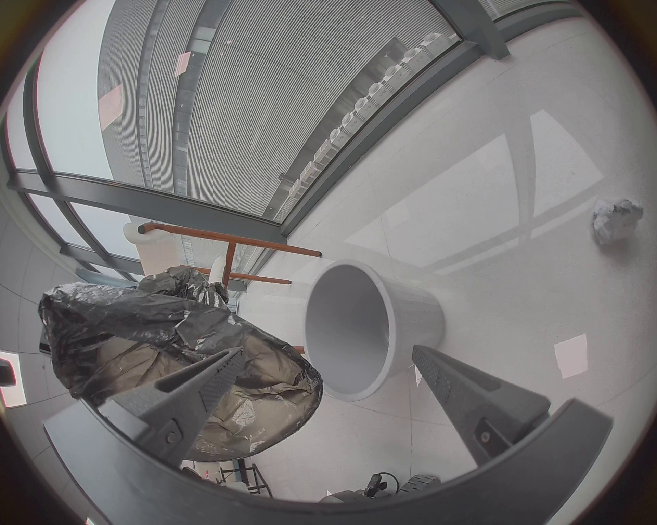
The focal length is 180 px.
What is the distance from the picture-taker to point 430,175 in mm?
407

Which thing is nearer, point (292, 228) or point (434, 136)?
point (434, 136)

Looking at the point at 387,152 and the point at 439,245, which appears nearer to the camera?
the point at 439,245

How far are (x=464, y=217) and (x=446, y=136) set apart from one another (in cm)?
25.6

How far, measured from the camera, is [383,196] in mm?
543

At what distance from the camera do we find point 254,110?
1.819 feet

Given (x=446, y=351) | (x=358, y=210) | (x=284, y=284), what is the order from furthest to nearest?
(x=284, y=284) → (x=358, y=210) → (x=446, y=351)

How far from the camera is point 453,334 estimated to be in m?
0.301

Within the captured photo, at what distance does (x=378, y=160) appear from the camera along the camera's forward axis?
591 mm

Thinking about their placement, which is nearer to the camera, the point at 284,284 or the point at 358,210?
the point at 358,210

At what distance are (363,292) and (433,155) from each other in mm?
422

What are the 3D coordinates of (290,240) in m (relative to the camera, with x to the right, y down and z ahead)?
(-0.238, -0.142, 1.130)

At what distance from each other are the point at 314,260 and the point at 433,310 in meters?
0.604

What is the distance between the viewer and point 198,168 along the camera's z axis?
0.726m

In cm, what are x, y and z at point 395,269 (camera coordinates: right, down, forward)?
(18.2, 1.8, 45.8)

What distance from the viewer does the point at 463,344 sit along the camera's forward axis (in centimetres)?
27.8

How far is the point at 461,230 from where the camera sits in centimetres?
32.7

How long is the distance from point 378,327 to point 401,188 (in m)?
0.403

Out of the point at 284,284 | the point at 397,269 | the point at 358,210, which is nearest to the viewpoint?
the point at 397,269

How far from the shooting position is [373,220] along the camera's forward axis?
56.3 centimetres

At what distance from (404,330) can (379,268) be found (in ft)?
1.045

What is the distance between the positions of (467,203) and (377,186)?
0.315m

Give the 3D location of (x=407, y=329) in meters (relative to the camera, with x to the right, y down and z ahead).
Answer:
(0.101, 0.084, 0.207)
